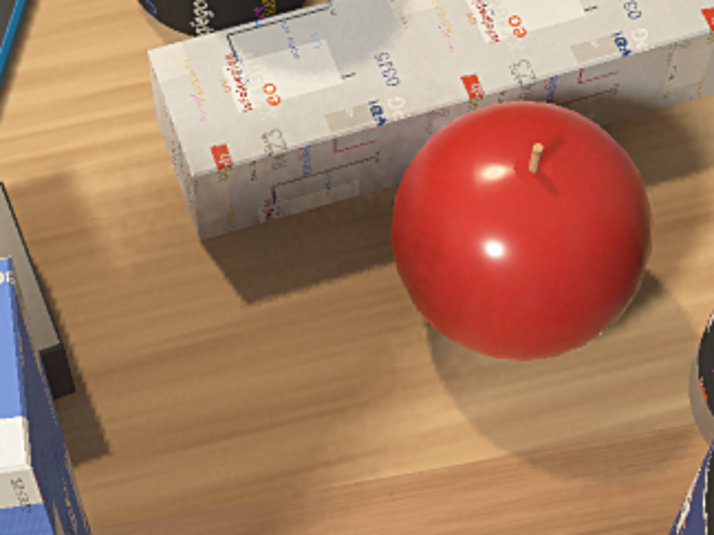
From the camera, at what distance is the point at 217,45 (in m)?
0.54

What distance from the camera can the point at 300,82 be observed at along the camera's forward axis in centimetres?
53.7

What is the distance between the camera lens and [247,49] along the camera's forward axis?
542mm

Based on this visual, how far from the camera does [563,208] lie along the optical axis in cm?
48.8

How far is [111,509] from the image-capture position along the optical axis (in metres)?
0.51

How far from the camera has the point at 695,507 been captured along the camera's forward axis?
1.189 ft
